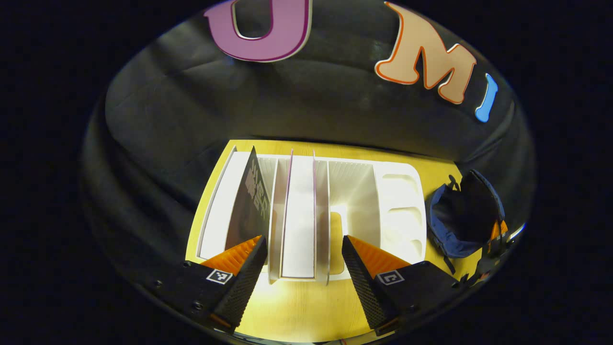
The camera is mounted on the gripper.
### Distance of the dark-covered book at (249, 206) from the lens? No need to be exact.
Roughly 18 centimetres

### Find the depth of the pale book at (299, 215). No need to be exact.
Roughly 14 centimetres

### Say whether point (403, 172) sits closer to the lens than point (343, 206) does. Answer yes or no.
Yes

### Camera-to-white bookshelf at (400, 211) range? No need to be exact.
Roughly 23 centimetres

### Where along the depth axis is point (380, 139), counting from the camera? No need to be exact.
Roughly 45 centimetres

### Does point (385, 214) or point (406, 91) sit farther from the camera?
Point (406, 91)

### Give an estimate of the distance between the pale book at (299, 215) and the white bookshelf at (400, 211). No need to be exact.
Roughly 19 centimetres

